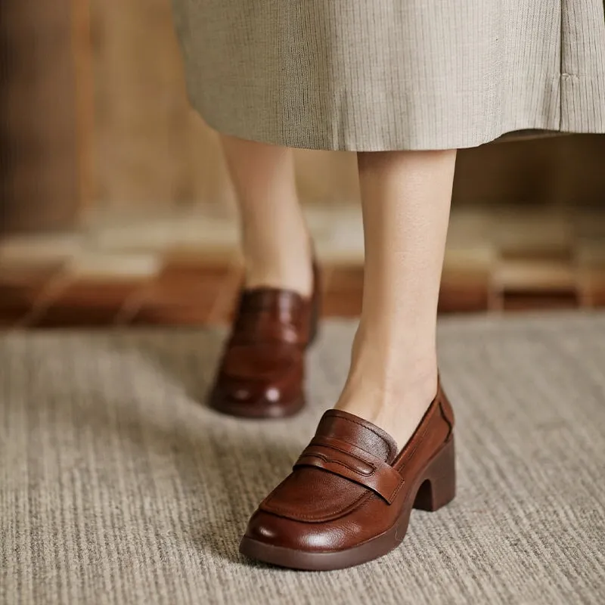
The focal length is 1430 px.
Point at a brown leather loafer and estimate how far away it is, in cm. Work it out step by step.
Position in the image: (355, 492)
Edge pixels: (249, 556), (451, 433)
Size in pixels = √((451 - 249)² + (556 - 433)²) = 237 px
Real size ≈ 20.0 cm
Distance = focal length × real size / size in pixels = 1430 × 20.0 / 237 = 120.7 cm
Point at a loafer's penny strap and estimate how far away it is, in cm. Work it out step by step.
Position in the image: (352, 465)
Edge pixels: (307, 446), (401, 486)
Size in pixels = √((401 - 307)² + (486 - 446)²) = 102 px
Real size ≈ 8.6 cm
Distance = focal length × real size / size in pixels = 1430 × 8.6 / 102 = 120.6 cm
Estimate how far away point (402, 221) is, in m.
1.211
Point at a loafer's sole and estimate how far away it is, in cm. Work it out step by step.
Position in the image: (380, 544)
Edge pixels: (250, 557), (454, 482)
Size in pixels = √((454 - 250)² + (557 - 482)²) = 217 px
Real size ≈ 18.4 cm
Distance = focal length × real size / size in pixels = 1430 × 18.4 / 217 = 121.3 cm
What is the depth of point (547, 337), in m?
1.786
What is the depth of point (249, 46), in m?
1.259
